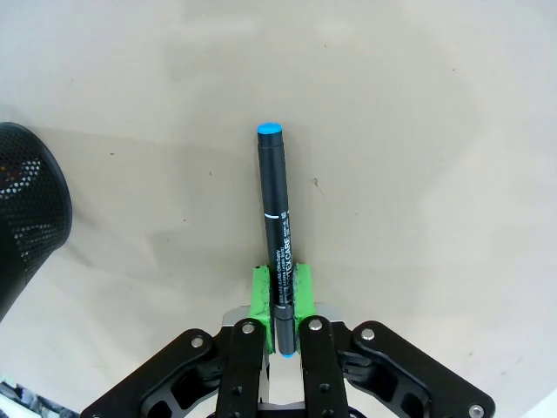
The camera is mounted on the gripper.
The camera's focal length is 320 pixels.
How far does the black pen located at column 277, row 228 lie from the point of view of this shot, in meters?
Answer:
~0.127 meters
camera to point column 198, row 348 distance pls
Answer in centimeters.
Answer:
~9.4 centimeters
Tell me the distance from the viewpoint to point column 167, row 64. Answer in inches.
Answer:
~4.2 inches
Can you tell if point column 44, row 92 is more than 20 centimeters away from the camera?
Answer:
No
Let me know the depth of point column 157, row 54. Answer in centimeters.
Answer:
~10.3 centimeters
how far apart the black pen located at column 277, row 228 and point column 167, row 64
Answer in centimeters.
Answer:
~7.8 centimeters
